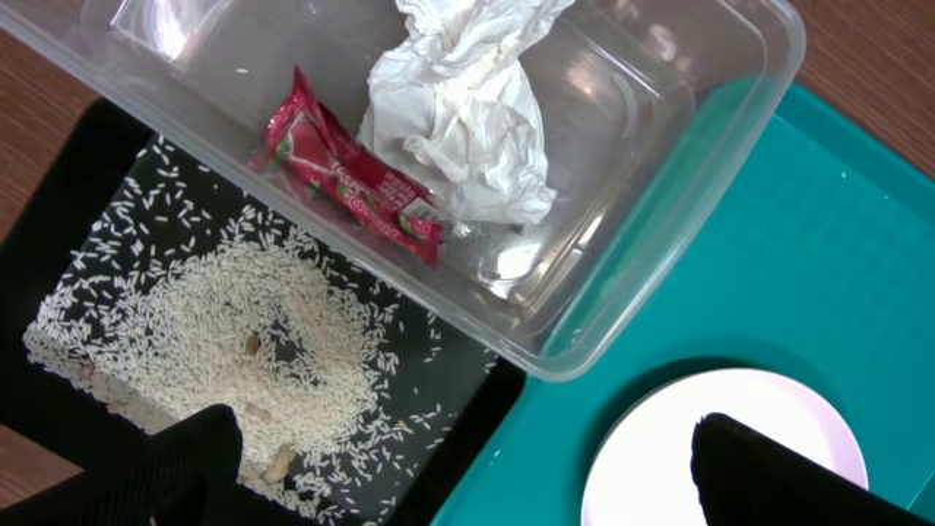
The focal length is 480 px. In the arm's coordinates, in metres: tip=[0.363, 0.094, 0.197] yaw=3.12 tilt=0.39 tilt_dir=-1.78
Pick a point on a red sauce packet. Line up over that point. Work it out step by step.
Red sauce packet: pixel (310, 140)
Spot straight below the gripper: (447, 327)
Offset right in the image ≈ -0.071 m
Offset up in the image ≈ 0.087 m
Image right, in the arm's axes = (cos(yaw), sin(yaw)) = (cos(3.12), sin(3.12)) = (-1.000, 0.022)
Image up, in the arm's axes = (-sin(yaw), cos(yaw)) = (-0.022, -1.000)
Move = offset right × image right + offset up × image up = -0.071 × (-1.000, 0.022) + 0.087 × (-0.022, -1.000) = (0.069, -0.089) m
Goal = tip + move = (0.363, 0.094) + (0.069, -0.089) = (0.432, 0.005) m
Length of the move = √(0.069² + (-0.089)²) = 0.113 m
Already lined up (within 0.02 m)? 0.113 ≥ 0.02, so no
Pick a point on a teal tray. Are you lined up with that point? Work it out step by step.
Teal tray: pixel (794, 297)
Spot straight below the gripper: (447, 327)
Offset right in the image ≈ 0.230 m
Offset up in the image ≈ 0.000 m
Image right, in the arm's axes = (cos(yaw), sin(yaw)) = (cos(3.12), sin(3.12)) = (-1.000, 0.022)
Image up, in the arm's axes = (-sin(yaw), cos(yaw)) = (-0.022, -1.000)
Move = offset right × image right + offset up × image up = 0.230 × (-1.000, 0.022) + 0.000 × (-0.022, -1.000) = (-0.230, 0.005) m
Goal = tip + move = (0.363, 0.094) + (-0.230, 0.005) = (0.133, 0.099) m
Length of the move = √((-0.230)² + 0.005²) = 0.230 m
Lined up (within 0.02 m)? 0.230 ≥ 0.02, so no
